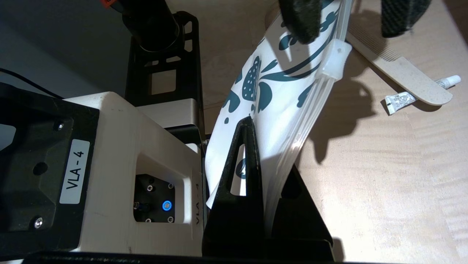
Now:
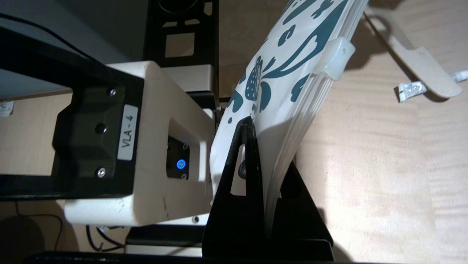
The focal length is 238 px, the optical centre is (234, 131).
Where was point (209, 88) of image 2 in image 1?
[192, 122]
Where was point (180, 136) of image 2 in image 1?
[160, 174]
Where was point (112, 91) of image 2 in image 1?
[61, 126]
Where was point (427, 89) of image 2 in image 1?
[415, 99]
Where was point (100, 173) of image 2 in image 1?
[37, 224]
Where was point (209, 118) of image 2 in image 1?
[193, 152]
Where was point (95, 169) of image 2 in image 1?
[30, 219]
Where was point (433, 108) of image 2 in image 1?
[427, 118]
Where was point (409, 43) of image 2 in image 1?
[388, 55]
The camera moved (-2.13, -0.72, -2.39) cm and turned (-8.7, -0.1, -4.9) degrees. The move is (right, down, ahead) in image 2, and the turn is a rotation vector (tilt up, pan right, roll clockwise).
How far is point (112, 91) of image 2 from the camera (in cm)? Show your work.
Match in image 1: (61, 126)
Lens distortion: small
Without the rotation = (61, 126) rotated by (8.7, 0.1, 4.9) degrees = (61, 74)
Disparity in x = 61 − 112 = -51 px
Pixels from centre = 61 − 234 = -173 px
Depth = (focal length × move right − pixels from centre × move ahead) ÷ disparity = (238 × (-2.13) − (-173) × (-2.39)) ÷ (-51) = (-506.94 − 413.47) ÷ (-51) = -920.41 ÷ (-51) = 18.0 cm
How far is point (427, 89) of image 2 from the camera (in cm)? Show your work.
Match in image 1: (415, 99)
Lens distortion: small
Without the rotation = (415, 99) rotated by (8.7, 0.1, 4.9) degrees = (424, 77)
Disparity in y = 77 − 89 = -12 px
Pixels from centre = 77 − 131 = -54 px
Depth = (focal length × move down − pixels from centre × move ahead) ÷ disparity = (238 × (-0.72) − (-54) × (-2.39)) ÷ (-12) = (-171.36 − 129.06) ÷ (-12) = -300.42 ÷ (-12) = 25.0 cm
